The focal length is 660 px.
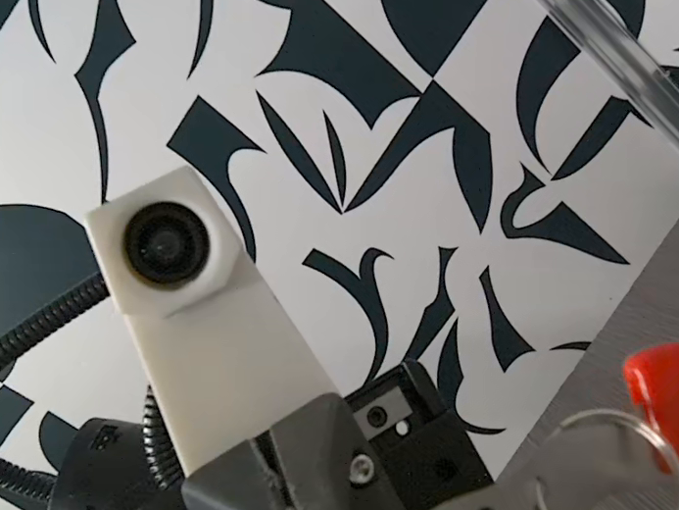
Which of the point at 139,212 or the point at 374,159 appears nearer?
the point at 139,212

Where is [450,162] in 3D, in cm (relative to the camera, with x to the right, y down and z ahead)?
(12.1, -9.1, 71.4)

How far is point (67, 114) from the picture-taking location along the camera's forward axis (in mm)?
662

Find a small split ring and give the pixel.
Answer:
[611, 487]

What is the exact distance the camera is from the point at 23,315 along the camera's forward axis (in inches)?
26.64

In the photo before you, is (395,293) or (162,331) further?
(395,293)

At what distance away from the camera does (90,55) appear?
0.66 metres

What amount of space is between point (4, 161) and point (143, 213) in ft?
1.83

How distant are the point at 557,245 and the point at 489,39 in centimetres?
22.6

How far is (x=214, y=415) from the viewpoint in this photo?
0.17 metres

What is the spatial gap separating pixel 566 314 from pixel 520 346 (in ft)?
0.22

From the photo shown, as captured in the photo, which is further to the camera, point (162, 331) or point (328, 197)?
point (328, 197)

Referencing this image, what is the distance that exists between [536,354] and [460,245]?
0.15 metres

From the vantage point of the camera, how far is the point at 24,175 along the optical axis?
0.66 metres

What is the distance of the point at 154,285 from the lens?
0.17 m

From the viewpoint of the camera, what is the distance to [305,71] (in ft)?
2.25

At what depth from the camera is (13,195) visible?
664 mm

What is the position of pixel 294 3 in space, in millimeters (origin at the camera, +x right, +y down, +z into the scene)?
(-42, -230, 678)
